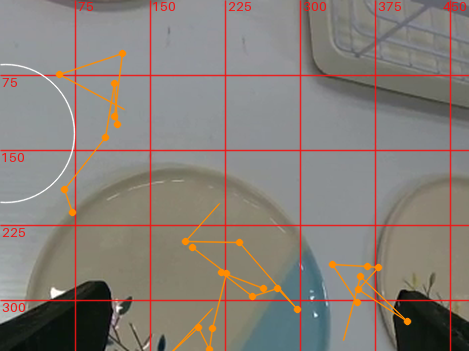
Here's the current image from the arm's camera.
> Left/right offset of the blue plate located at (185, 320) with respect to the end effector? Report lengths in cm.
5.3 centimeters left
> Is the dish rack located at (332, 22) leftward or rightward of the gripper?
right
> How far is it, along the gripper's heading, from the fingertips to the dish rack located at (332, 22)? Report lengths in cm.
around 32.0 centimeters
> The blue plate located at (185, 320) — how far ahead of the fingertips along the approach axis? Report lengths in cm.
around 9.8 centimeters
